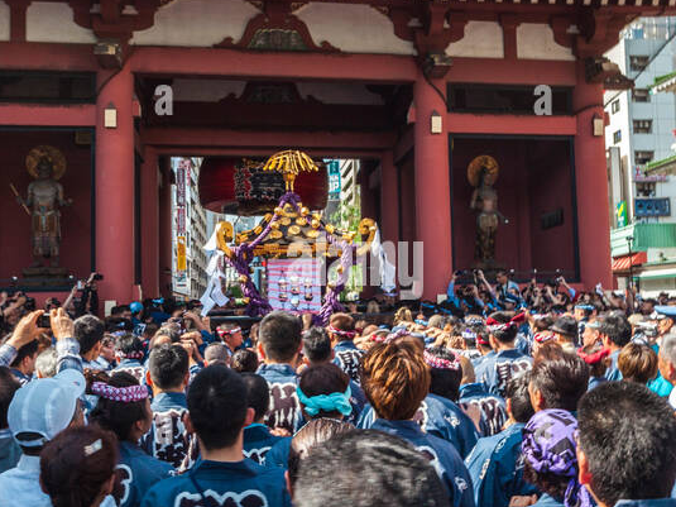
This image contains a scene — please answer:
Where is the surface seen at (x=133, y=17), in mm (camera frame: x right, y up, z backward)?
(-2864, 3278, -10700)

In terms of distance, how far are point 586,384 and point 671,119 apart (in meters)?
43.3

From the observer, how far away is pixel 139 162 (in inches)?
522

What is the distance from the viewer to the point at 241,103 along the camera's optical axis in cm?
1438

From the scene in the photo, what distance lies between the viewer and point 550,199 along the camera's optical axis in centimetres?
1404

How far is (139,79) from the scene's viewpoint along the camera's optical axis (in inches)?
501

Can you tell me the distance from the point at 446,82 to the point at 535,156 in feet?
12.4

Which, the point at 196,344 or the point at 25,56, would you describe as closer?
the point at 196,344

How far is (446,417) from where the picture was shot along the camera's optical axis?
13.4 feet

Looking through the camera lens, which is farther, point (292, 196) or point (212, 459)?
point (292, 196)

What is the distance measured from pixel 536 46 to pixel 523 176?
360 cm

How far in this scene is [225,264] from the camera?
43.4 ft

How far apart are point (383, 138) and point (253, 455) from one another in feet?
38.9

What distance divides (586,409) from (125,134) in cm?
965

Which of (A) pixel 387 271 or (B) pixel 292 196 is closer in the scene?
(A) pixel 387 271

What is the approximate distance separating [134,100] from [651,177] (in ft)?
104

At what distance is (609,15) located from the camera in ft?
37.5

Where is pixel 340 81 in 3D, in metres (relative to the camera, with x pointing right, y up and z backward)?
(0.06, 2.95, -13.04)

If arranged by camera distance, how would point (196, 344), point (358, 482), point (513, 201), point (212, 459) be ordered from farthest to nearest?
point (513, 201) > point (196, 344) > point (212, 459) > point (358, 482)

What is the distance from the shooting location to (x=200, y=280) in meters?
43.1

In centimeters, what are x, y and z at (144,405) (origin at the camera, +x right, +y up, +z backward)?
(-93, -74, -348)

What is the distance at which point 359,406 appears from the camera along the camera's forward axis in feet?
15.7

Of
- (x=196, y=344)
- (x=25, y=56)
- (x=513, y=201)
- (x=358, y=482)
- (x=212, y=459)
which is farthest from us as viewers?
(x=513, y=201)
